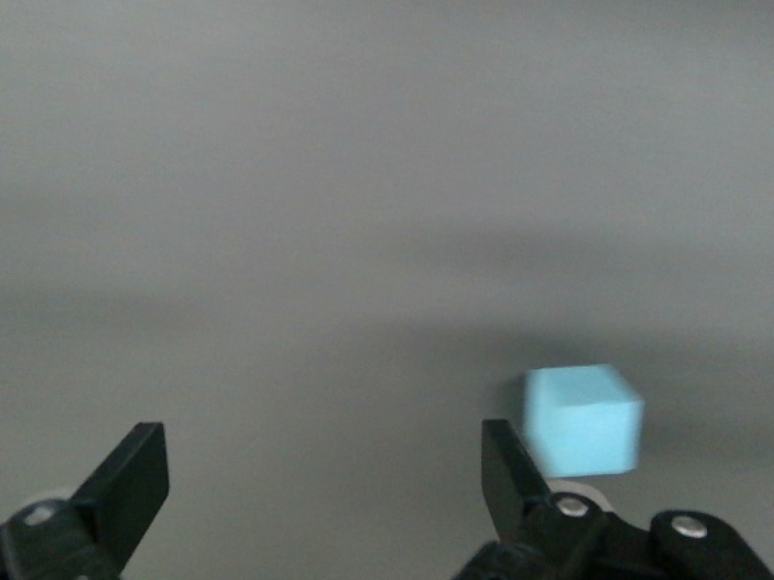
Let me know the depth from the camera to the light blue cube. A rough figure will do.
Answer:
38 centimeters
